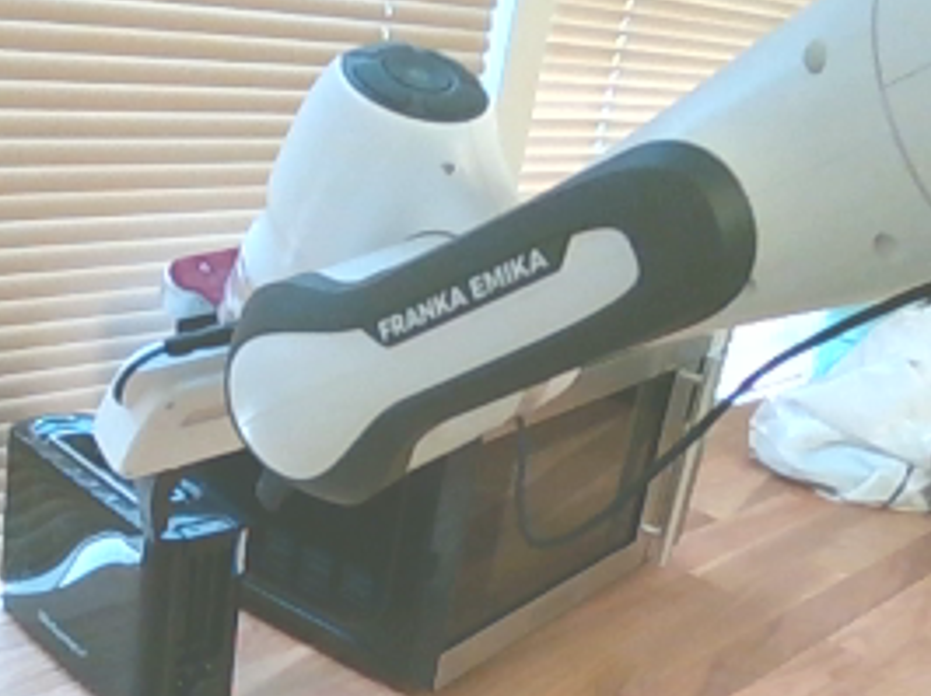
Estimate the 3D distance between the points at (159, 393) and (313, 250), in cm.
11.3
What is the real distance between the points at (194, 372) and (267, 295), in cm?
14.3
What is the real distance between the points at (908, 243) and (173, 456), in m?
0.423
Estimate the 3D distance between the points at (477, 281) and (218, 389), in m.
0.253
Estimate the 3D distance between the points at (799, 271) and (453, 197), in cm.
20.1
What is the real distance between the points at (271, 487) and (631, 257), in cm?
45.9
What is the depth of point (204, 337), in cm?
70.4
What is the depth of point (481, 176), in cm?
61.5
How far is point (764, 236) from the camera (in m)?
0.450
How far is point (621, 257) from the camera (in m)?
0.465
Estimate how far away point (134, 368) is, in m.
0.690
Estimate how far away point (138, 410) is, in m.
0.709
